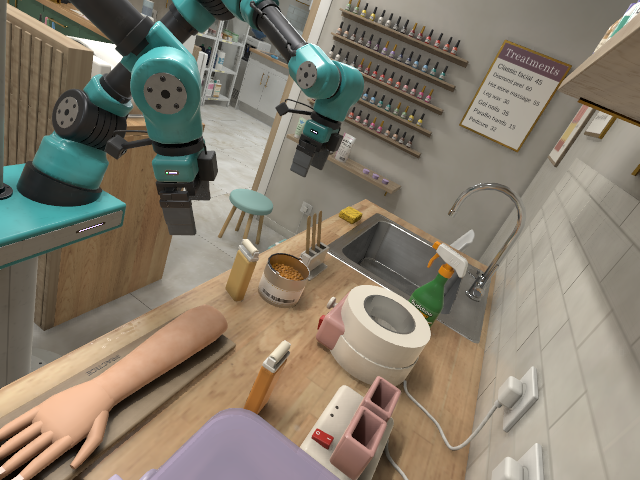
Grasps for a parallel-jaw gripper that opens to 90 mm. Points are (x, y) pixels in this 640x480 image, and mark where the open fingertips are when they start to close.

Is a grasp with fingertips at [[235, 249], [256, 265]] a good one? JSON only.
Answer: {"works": true}

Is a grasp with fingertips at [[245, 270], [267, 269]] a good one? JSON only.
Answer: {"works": false, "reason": "misses"}

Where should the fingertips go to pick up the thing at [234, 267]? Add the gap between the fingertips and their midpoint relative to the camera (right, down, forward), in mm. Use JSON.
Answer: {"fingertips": [[231, 248], [261, 267]], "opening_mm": 77, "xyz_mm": [-151, 36, 810]}

